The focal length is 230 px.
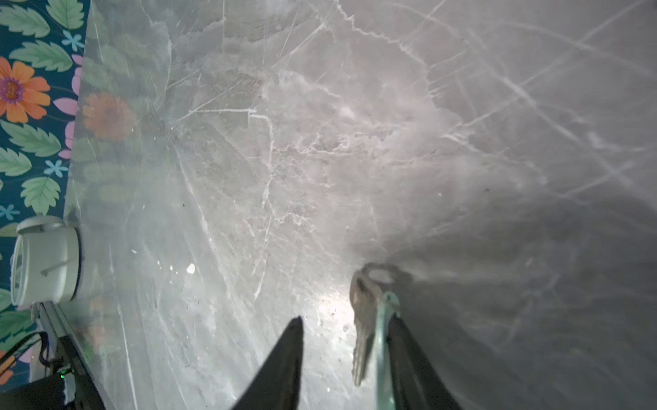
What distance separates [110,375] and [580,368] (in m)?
0.437

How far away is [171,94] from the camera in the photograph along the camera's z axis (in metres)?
0.241

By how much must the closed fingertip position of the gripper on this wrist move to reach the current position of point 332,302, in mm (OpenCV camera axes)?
(-6, 5, 36)

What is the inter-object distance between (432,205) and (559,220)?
4.4 centimetres

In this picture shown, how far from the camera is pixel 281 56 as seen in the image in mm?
161

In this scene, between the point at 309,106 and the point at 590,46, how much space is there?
128mm

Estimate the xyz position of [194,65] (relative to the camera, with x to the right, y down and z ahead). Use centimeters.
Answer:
(-14.5, -11.9, 22.1)

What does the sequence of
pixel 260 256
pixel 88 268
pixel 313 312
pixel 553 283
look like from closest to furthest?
pixel 553 283 → pixel 313 312 → pixel 260 256 → pixel 88 268

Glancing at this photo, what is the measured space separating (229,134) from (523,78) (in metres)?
0.189

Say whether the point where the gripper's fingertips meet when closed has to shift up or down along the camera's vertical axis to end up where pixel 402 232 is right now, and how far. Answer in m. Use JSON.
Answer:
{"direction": "up", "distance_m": 0.035}

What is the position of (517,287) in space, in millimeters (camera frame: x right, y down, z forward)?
(67, 33, 90)

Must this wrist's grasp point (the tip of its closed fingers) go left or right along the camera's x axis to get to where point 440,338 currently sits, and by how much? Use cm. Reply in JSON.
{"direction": "right", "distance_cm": 4.4}

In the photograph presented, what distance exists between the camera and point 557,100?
3.44 inches

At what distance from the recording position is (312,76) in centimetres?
14.6

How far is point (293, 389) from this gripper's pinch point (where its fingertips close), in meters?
0.025

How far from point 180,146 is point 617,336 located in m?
0.305

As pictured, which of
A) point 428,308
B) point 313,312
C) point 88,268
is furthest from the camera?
point 88,268

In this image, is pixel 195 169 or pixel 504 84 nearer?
pixel 504 84

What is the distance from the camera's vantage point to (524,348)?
88mm

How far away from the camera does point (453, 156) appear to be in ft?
0.341

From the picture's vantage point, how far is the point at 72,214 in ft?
1.326

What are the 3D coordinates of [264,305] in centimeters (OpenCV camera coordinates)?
(-5.4, 6.8, 15.5)

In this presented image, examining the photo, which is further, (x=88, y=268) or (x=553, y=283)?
(x=88, y=268)

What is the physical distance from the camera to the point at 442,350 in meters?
0.102

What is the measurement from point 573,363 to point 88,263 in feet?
1.764

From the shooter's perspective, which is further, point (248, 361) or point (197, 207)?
point (197, 207)

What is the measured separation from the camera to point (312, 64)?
0.147 meters
